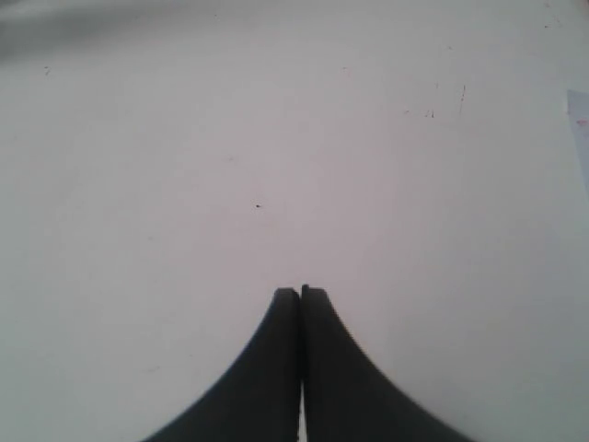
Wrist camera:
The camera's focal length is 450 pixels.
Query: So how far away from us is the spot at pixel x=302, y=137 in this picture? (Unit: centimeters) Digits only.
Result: 32.1
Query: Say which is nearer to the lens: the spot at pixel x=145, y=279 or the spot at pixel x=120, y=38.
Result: spot at pixel x=145, y=279
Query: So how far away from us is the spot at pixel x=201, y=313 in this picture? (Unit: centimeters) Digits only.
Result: 23.8
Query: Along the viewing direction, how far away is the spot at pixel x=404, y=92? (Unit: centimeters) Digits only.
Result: 34.0
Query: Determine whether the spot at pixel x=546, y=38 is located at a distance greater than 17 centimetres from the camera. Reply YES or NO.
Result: YES
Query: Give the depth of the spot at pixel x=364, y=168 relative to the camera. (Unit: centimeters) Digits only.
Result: 29.3
